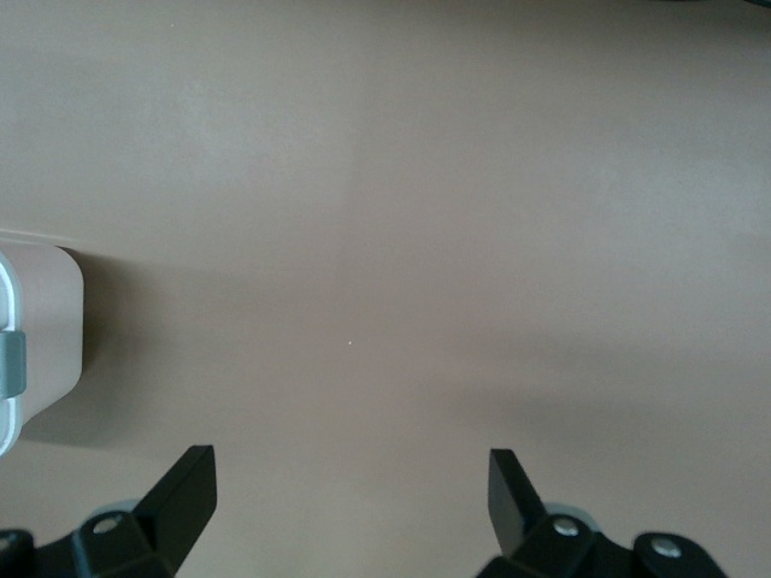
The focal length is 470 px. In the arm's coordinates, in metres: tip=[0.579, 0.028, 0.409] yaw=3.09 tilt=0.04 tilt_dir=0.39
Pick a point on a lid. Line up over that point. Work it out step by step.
Lid: pixel (12, 337)
Going straight down, the gripper lands at: (387, 296)
Gap right in the image ≈ -0.343 m
Gap up in the image ≈ -0.015 m
Image right, in the arm's axes = (cos(yaw), sin(yaw)) = (cos(3.09), sin(3.09)) = (-0.999, 0.052)
Image up, in the arm's axes = (-sin(yaw), cos(yaw)) = (-0.052, -0.999)
Move = gap right × image right + gap up × image up = -0.343 × (-0.999, 0.052) + (-0.015) × (-0.052, -0.999) = (0.343, -0.003) m
Goal = tip + move = (0.579, 0.028) + (0.343, -0.003) = (0.922, 0.025) m
Length of the move = √(0.343² + (-0.003)²) = 0.343 m
Lined up before the move (within 0.02 m)? 0.343 ≥ 0.02, so no
